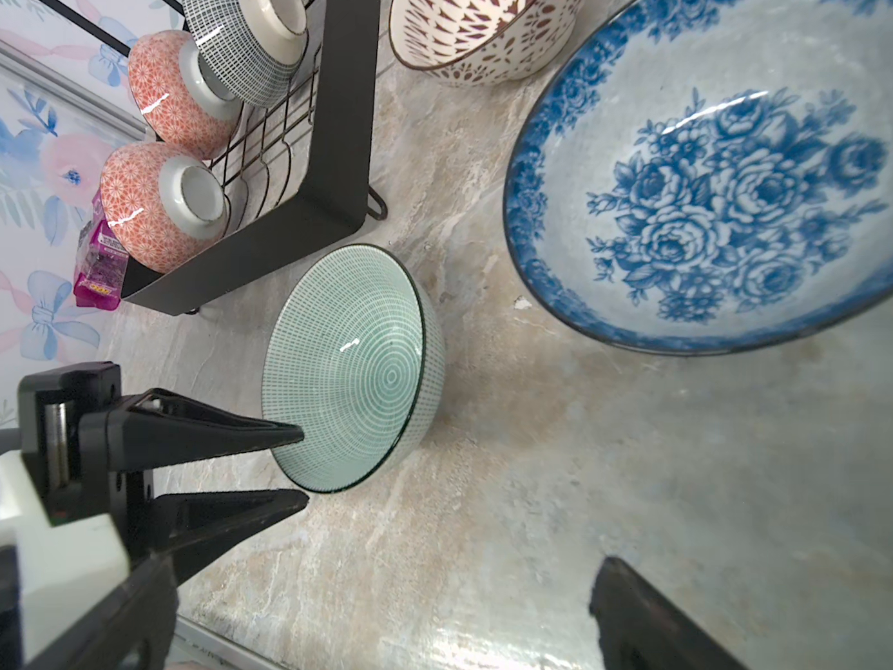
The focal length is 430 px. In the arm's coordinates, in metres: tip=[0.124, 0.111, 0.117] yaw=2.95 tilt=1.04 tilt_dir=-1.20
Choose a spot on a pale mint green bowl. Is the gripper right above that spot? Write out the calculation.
Pale mint green bowl: at (354, 355)
Where the gripper would land: (584, 550)
Gap right in the image ≈ -0.117 m
Gap up in the image ≈ 0.097 m
Image right, in the arm's axes = (cos(yaw), sin(yaw)) = (cos(2.95), sin(2.95)) = (-0.982, 0.190)
Image up, in the arm's axes = (-sin(yaw), cos(yaw)) = (-0.190, -0.982)
Move = gap right · image right + gap up · image up = -0.117 · (-0.982, 0.190) + 0.097 · (-0.190, -0.982) = (0.096, -0.117) m
Target = tip + move = (0.124, 0.111) + (0.096, -0.117) = (0.220, -0.006) m
Length of the move = √(0.096² + (-0.117)²) = 0.151 m
Lined up (within 0.02 m)? 0.151 ≥ 0.02, so no
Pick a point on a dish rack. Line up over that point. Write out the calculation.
Dish rack: at (294, 215)
Where the gripper would land: (584, 550)
Gap right in the image ≈ -0.129 m
Gap up in the image ≈ 0.175 m
Image right, in the arm's axes = (cos(yaw), sin(yaw)) = (cos(2.95), sin(2.95)) = (-0.982, 0.190)
Image up, in the arm's axes = (-sin(yaw), cos(yaw)) = (-0.190, -0.982)
Move = gap right · image right + gap up · image up = -0.129 · (-0.982, 0.190) + 0.175 · (-0.190, -0.982) = (0.093, -0.196) m
Target = tip + move = (0.124, 0.111) + (0.093, -0.196) = (0.217, -0.085) m
Length of the move = √(0.093² + (-0.196)²) = 0.217 m
Lined up before the move (within 0.02 m)? 0.217 ≥ 0.02, so no
